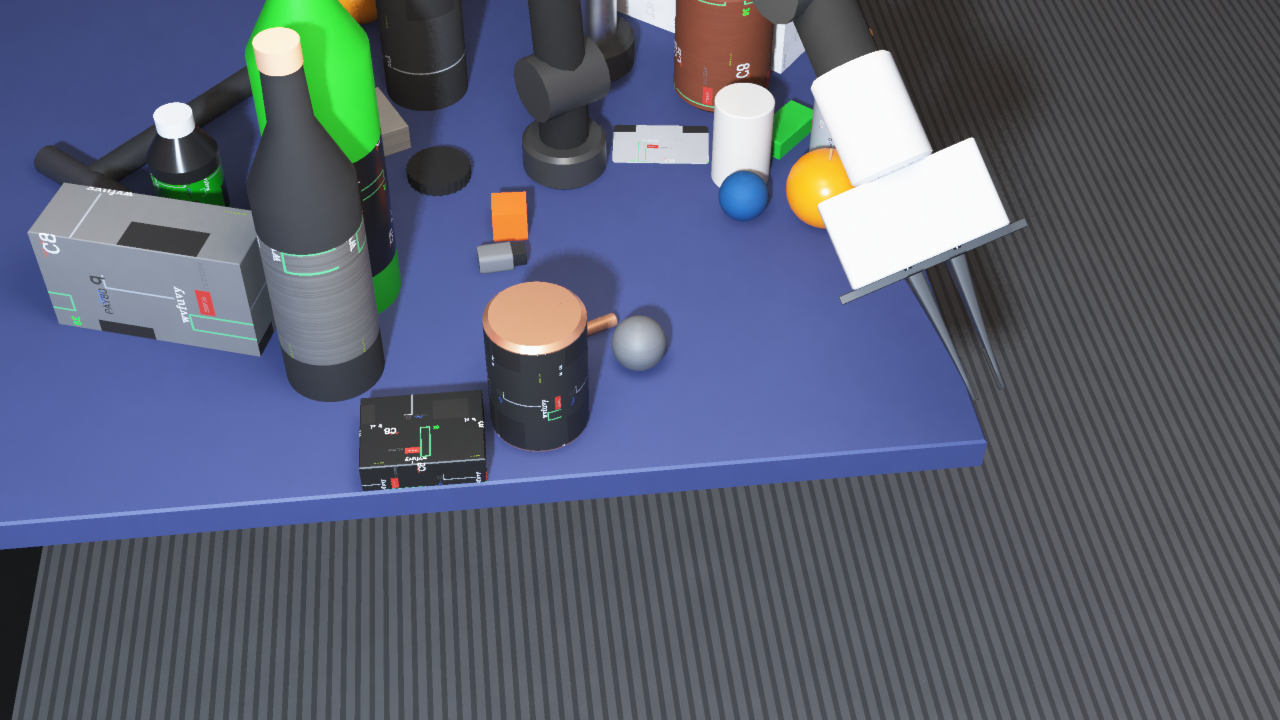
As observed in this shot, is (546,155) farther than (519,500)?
Yes

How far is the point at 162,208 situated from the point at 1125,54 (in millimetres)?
1892

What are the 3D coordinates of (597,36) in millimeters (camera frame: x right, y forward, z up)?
(-39, 1489, 300)

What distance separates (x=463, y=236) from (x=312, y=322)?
0.748ft

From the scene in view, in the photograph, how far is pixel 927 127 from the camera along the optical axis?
2.52 metres

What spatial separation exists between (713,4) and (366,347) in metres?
0.44

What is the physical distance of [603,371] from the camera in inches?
49.19

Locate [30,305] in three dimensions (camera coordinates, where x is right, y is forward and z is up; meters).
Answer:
(-0.492, 1.297, 0.044)

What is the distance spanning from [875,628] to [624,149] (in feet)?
2.33

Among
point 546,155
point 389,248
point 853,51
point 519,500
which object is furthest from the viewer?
point 546,155

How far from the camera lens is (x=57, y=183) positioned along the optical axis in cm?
140.5

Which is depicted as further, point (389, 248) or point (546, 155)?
point (546, 155)

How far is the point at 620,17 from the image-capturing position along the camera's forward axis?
62.66 inches

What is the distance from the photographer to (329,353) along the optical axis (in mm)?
1188

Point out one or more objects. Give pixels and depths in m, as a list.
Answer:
- plug (501,256): 1.316 m
- block (790,127): 1.438 m

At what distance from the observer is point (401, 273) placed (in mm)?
1327

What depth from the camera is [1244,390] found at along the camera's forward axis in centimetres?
212.8

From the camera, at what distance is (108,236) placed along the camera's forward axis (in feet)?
3.97
